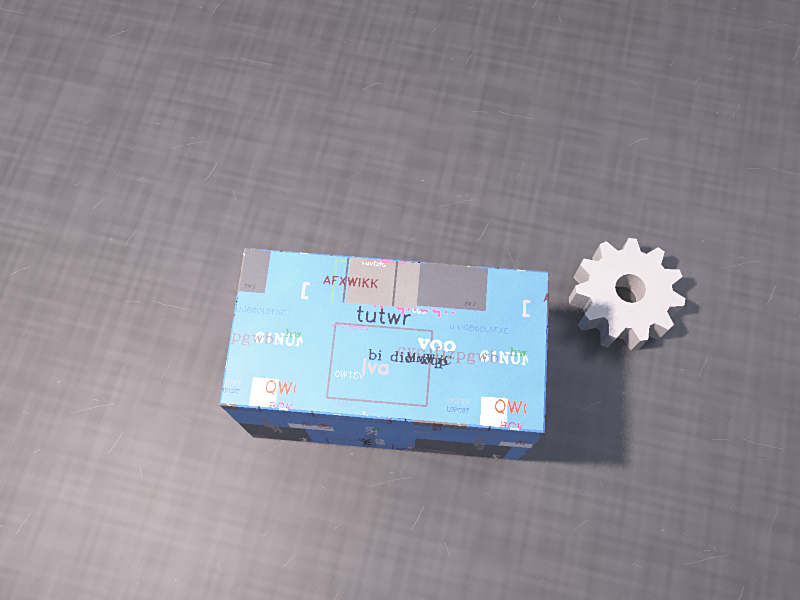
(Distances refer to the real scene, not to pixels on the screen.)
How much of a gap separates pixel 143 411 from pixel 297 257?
0.125 meters

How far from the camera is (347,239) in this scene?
0.437 metres

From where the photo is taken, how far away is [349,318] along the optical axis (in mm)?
341

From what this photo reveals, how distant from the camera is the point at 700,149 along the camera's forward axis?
45.3 cm

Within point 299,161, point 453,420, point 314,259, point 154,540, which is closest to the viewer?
point 453,420

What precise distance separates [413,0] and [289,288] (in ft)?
0.746

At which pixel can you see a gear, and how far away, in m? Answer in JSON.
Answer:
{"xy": [632, 277], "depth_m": 0.414}

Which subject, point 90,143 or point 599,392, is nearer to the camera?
point 599,392

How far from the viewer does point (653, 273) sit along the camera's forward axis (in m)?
0.411

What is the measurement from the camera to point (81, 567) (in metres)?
0.385

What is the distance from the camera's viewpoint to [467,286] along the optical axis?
345 millimetres

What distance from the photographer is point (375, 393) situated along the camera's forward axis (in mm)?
330

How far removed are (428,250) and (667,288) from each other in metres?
0.121

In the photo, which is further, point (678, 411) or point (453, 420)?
point (678, 411)

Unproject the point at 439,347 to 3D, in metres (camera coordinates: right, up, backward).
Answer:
(0.016, -0.019, -0.336)

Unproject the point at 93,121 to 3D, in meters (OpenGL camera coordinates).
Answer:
(-0.170, 0.099, -0.461)

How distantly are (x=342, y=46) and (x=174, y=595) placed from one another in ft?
0.999

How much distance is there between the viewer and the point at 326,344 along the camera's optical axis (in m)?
0.337
